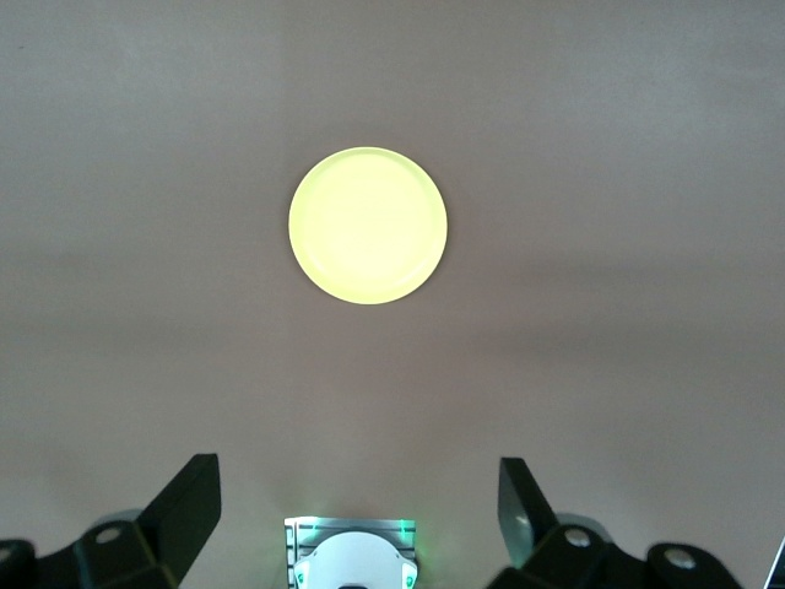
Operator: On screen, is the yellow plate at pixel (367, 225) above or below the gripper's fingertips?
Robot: above
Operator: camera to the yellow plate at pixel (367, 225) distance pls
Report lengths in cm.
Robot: 56.6
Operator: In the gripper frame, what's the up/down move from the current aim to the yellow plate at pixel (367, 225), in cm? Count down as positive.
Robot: -9.7
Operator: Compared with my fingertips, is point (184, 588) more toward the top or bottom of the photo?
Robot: bottom
